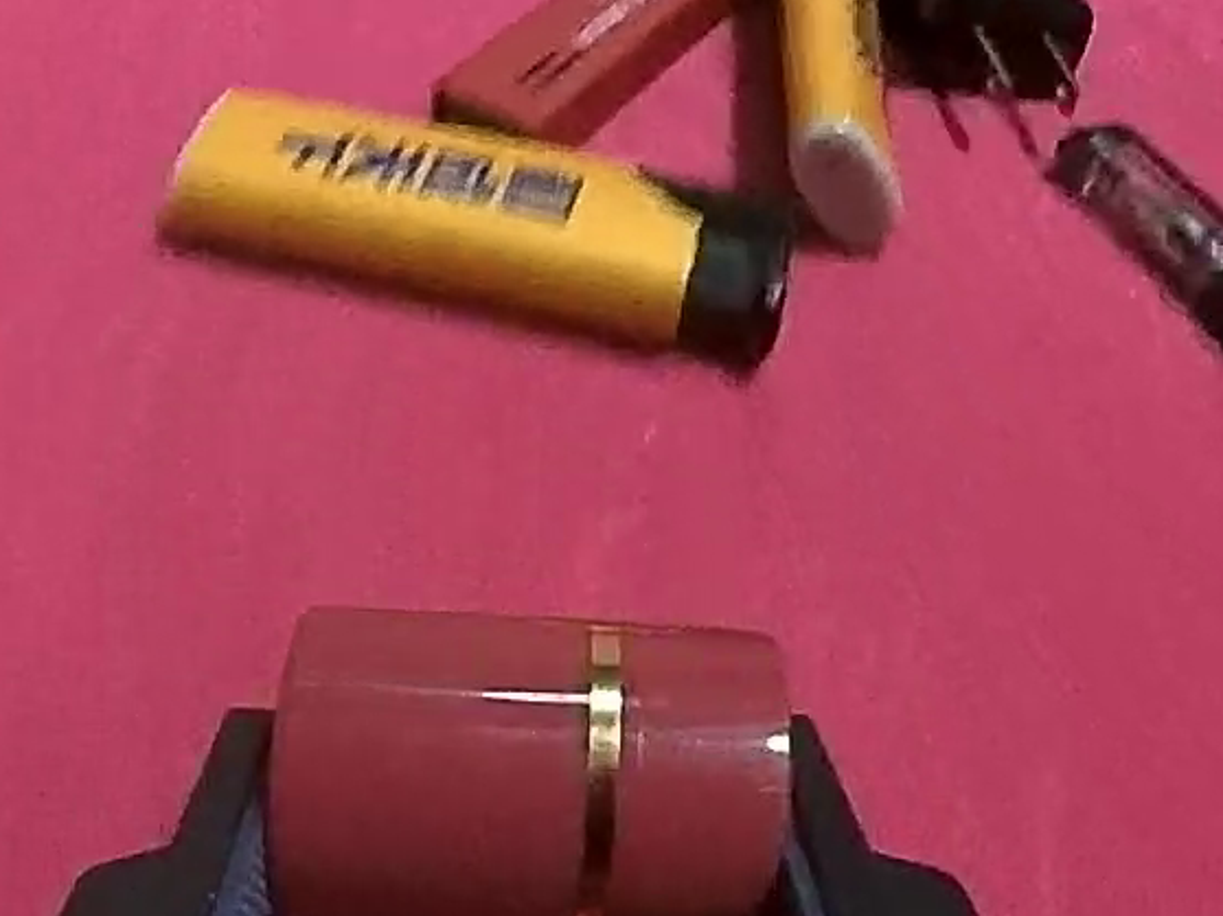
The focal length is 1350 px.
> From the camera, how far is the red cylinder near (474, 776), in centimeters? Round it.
around 10 cm
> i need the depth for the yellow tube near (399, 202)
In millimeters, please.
around 165 mm
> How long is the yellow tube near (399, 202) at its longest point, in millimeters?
around 78 mm
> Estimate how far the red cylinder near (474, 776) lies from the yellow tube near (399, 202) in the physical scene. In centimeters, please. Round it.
around 9 cm
